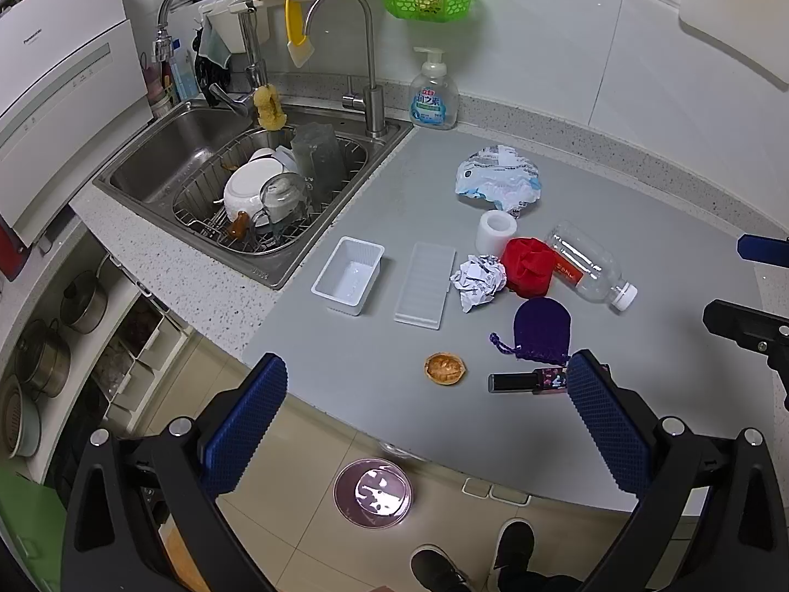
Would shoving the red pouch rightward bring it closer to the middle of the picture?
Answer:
no
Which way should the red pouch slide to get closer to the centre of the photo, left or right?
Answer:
left
